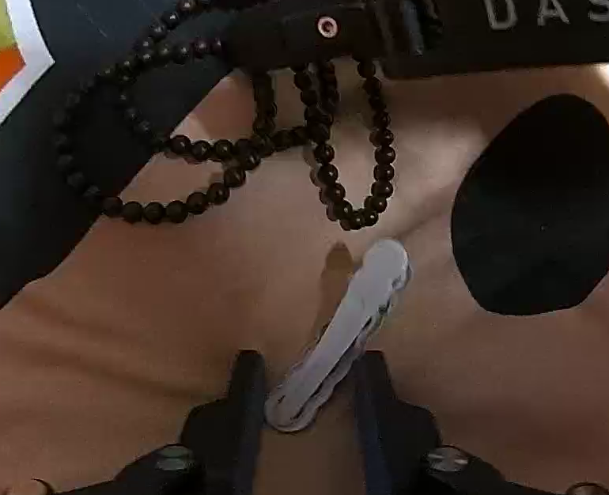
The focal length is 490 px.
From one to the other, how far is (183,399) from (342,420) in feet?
0.116

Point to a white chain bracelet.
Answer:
(343, 333)

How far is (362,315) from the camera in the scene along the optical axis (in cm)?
11.6

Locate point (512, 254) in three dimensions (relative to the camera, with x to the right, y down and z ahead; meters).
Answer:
(0.058, 0.002, 0.128)

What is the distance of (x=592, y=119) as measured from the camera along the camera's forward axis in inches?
5.93

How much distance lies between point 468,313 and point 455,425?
31 millimetres

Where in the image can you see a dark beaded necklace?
(223,148)

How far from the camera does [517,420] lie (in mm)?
98

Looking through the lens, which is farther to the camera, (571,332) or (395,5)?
(571,332)

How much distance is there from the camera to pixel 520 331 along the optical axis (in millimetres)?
113

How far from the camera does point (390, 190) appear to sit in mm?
131

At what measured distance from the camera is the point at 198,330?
10.9 cm

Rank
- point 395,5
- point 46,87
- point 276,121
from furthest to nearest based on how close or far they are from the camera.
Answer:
point 276,121 → point 46,87 → point 395,5

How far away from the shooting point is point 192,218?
11.5cm

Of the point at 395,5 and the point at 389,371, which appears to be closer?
the point at 395,5

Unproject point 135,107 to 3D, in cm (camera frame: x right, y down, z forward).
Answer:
(-4.1, -3.4, 11.1)

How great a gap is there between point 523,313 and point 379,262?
4.1 centimetres

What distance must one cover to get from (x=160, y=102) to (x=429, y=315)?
0.282 feet

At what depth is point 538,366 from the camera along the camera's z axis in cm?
10.6
